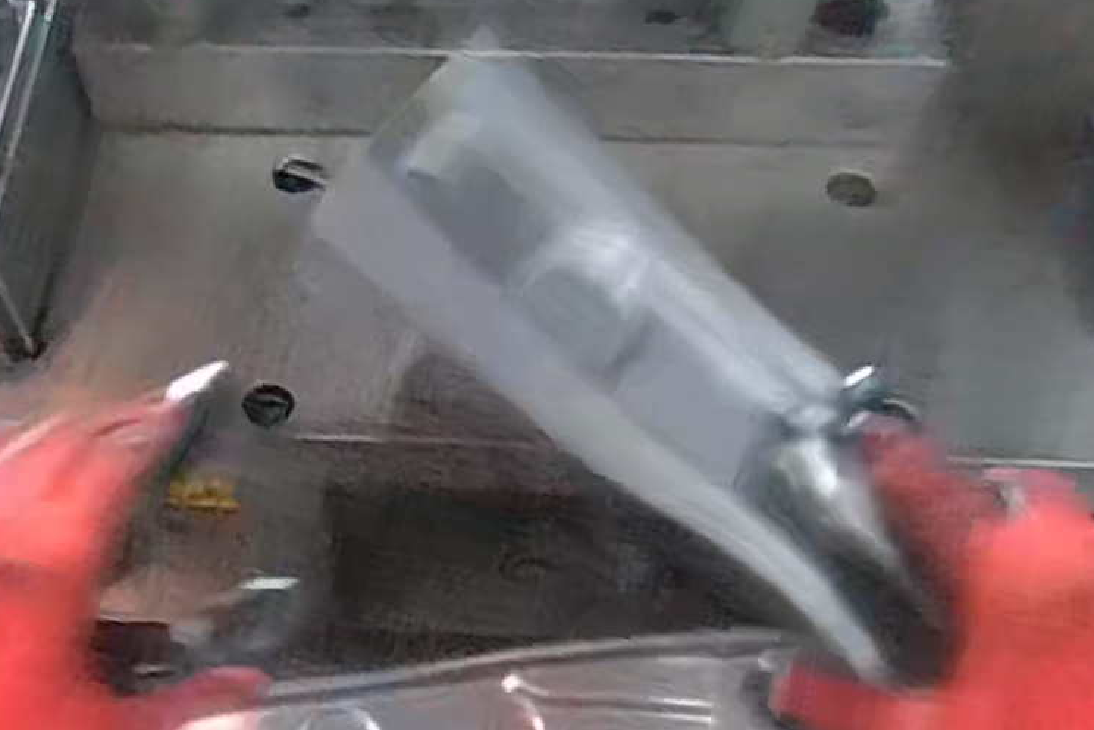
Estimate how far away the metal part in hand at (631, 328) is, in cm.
35.5
